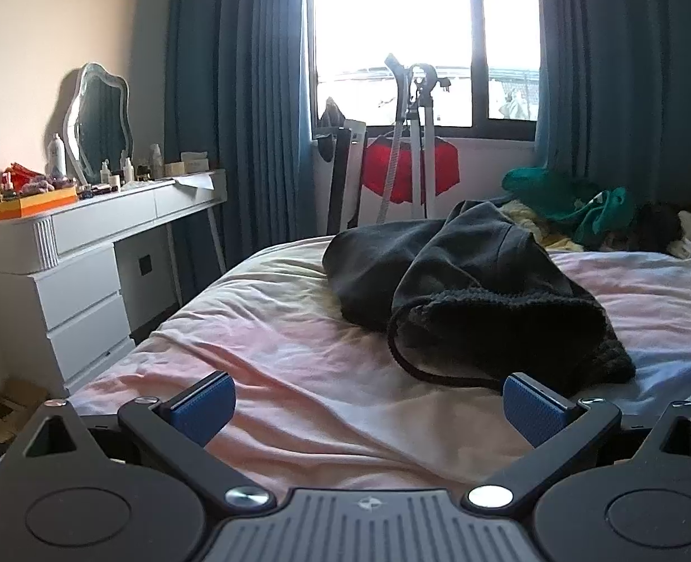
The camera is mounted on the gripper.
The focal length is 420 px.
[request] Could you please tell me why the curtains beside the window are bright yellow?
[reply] They aren't yellow; they're blue.
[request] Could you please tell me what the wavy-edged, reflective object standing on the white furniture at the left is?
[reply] A mirror.
[request] Say whether pixel [172, 349] sits closer to the lens than pixel [241, 4] does. Return JSON.
[reply] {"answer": true}
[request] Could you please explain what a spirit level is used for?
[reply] A spirit level is used to check whether a surface is perfectly horizontal or vertical.
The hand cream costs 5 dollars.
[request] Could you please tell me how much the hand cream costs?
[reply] 5 dollars.
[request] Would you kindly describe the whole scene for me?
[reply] This is a bedroom seen from a gripper, with a dark garment lying on a bed covered in pastel bedding. A white dressing table holding small bottles and other items stands on the left. Behind the bed there is a bright window, with a red item and some pole-like equipment in front of it.
